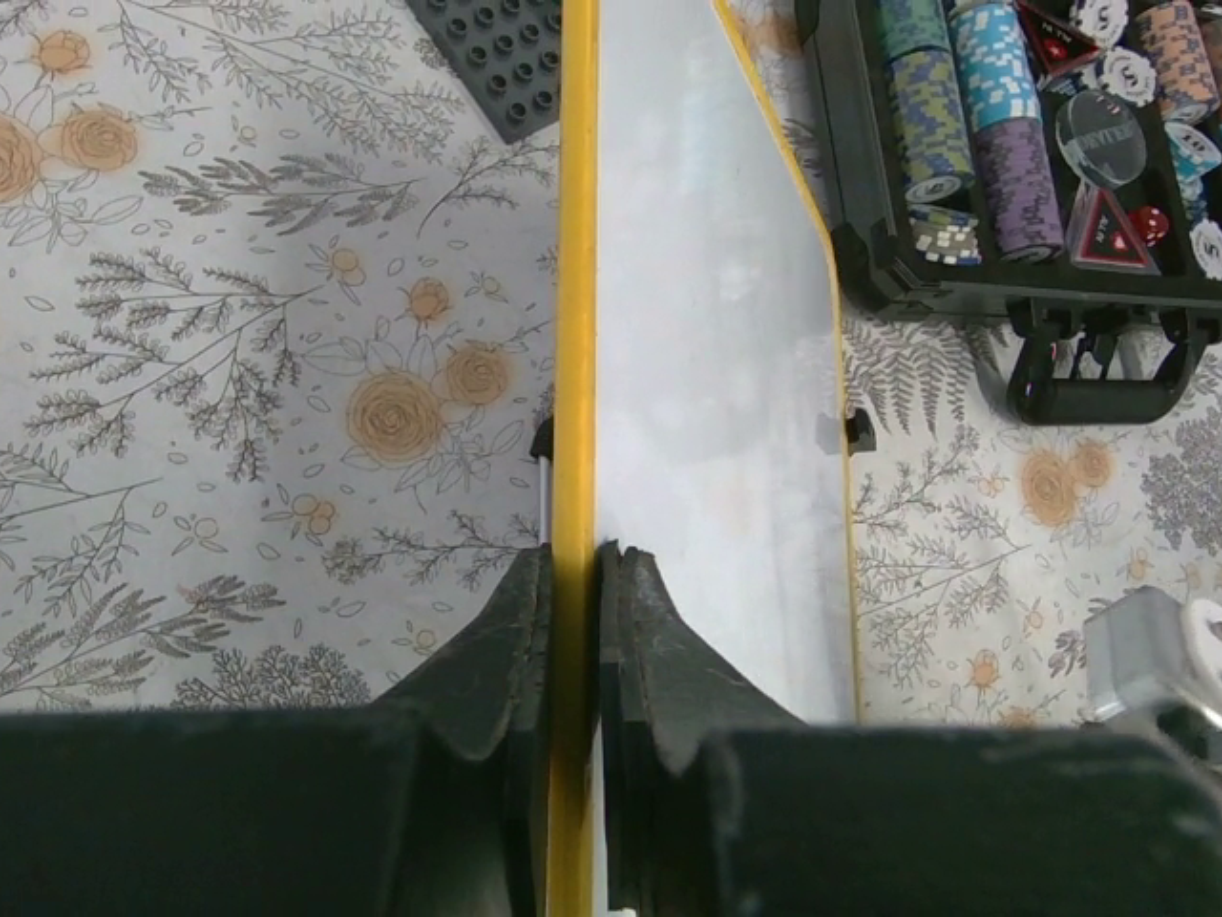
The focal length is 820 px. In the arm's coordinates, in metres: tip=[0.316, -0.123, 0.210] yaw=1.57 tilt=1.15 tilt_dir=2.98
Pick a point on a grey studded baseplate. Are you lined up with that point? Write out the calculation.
Grey studded baseplate: at (499, 71)
Where the gripper would land if it went straight down: (421, 625)
Gap right in the image ~ 0.018 m
Gap up in the image ~ 0.257 m
Image right, in the arm's axes = (cos(yaw), sin(yaw)) = (cos(1.57), sin(1.57)) = (0.001, 1.000)
Image up, in the arm's axes = (-sin(yaw), cos(yaw)) = (-1.000, 0.001)
Move = gap right * image right + gap up * image up = 0.018 * (0.001, 1.000) + 0.257 * (-1.000, 0.001) = (-0.257, 0.018) m
New position = tip + move = (0.316, -0.123) + (-0.257, 0.018) = (0.059, -0.105) m
Length of the move = sqrt((-0.257)**2 + 0.018**2) = 0.258 m
Lined up (within 0.02 m)? 0.258 >= 0.02, so no
